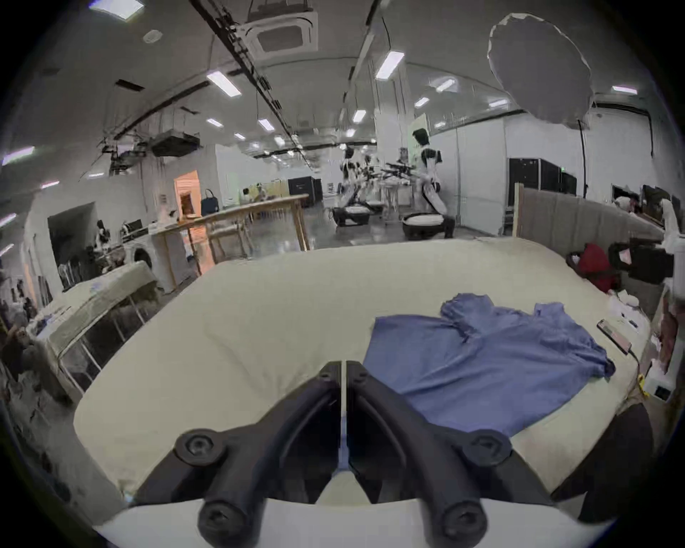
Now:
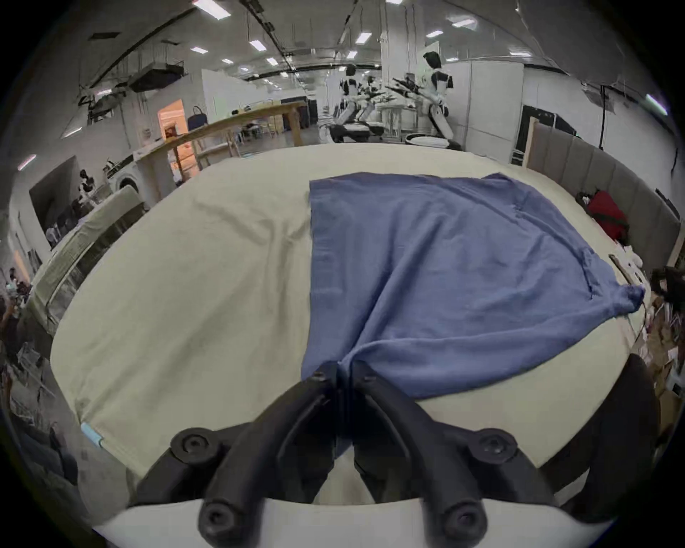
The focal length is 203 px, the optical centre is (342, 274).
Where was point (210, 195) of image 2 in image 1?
[220, 310]
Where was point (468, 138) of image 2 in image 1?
[461, 209]
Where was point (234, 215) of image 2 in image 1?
[243, 348]
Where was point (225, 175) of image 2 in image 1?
[233, 281]
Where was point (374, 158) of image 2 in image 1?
[370, 270]
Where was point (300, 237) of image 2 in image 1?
hidden
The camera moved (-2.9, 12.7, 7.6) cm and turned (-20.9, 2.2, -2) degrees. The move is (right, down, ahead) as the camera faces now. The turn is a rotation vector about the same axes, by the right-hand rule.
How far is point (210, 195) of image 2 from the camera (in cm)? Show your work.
In image 1: (220, 310)
Lens distortion: too large to triangulate
Depth by eye ≈ 49.5 cm
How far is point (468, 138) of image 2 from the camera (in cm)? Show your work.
In image 1: (461, 209)
Lens distortion: too large to triangulate
Depth by eye ≈ 237.1 cm
